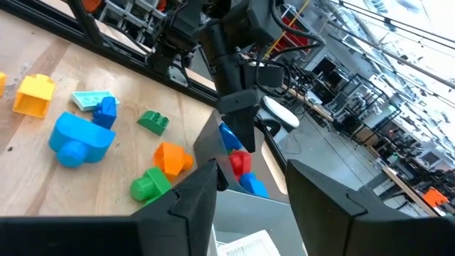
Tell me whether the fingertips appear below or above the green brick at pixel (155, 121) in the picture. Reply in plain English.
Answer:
In the picture, the fingertips are below the green brick at pixel (155, 121).
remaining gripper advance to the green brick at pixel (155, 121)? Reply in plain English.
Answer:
0.282 metres or so.
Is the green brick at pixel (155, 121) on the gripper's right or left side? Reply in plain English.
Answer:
Left.
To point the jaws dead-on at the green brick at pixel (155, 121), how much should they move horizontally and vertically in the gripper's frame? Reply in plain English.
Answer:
You'd move 0.138 metres to the left and 0.072 metres down.
